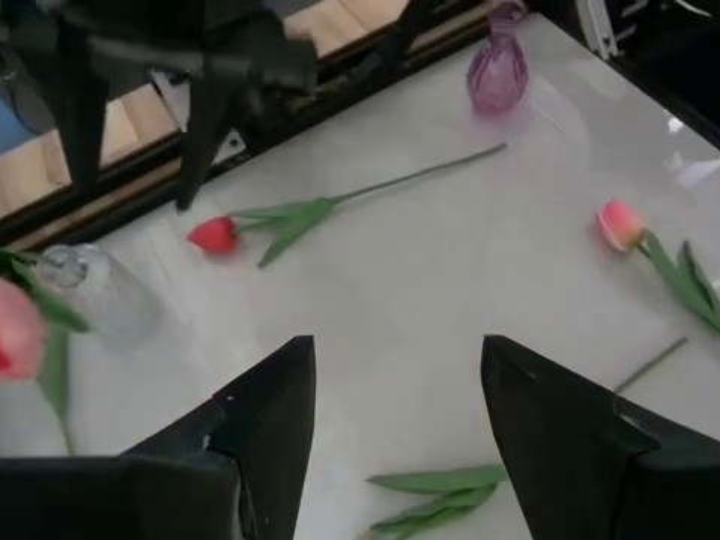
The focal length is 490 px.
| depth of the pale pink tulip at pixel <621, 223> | 41.5 cm |
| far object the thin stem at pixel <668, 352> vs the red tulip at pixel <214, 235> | The red tulip |
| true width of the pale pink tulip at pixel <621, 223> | 4.3 cm |
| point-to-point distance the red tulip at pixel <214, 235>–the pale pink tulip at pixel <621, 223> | 36.6 cm |
